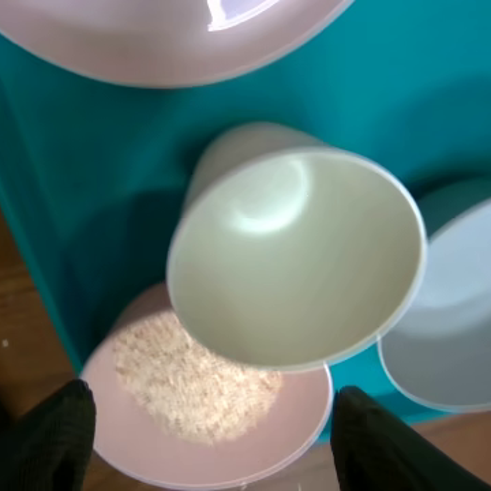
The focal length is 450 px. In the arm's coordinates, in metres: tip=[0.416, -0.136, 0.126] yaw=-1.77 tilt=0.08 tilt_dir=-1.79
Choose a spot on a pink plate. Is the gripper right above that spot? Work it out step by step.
Pink plate: pixel (139, 42)
Going straight down, the gripper lands at: (199, 287)
Error right in the image ≈ -0.020 m
Error up in the image ≈ 0.067 m
Image right, in the arm's axes = (cos(yaw), sin(yaw)) = (cos(-1.77), sin(-1.77)) = (-0.198, -0.980)
Image up, in the arm's axes = (-sin(yaw), cos(yaw)) = (0.980, -0.198)
Move = error right · image right + error up · image up = -0.020 · (-0.198, -0.980) + 0.067 · (0.980, -0.198) = (0.070, 0.006) m
Goal = tip + move = (0.416, -0.136) + (0.070, 0.006) = (0.486, -0.130) m
Length of the move = √(0.070² + 0.006²) = 0.070 m
Lined up (within 0.02 m)? 0.070 ≥ 0.02, so no
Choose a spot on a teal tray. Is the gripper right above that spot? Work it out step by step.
Teal tray: pixel (439, 86)
Going straight down, the gripper lands at: (199, 287)
Error right in the image ≈ 0.110 m
Error up in the image ≈ 0.052 m
Image right, in the arm's axes = (cos(yaw), sin(yaw)) = (cos(-1.77), sin(-1.77)) = (-0.198, -0.980)
Image up, in the arm's axes = (-sin(yaw), cos(yaw)) = (0.980, -0.198)
Move = error right · image right + error up · image up = 0.110 · (-0.198, -0.980) + 0.052 · (0.980, -0.198) = (0.029, -0.118) m
Goal = tip + move = (0.416, -0.136) + (0.029, -0.118) = (0.445, -0.254) m
Length of the move = √(0.029² + (-0.118)²) = 0.122 m
Lined up (within 0.02 m)? 0.122 ≥ 0.02, so no
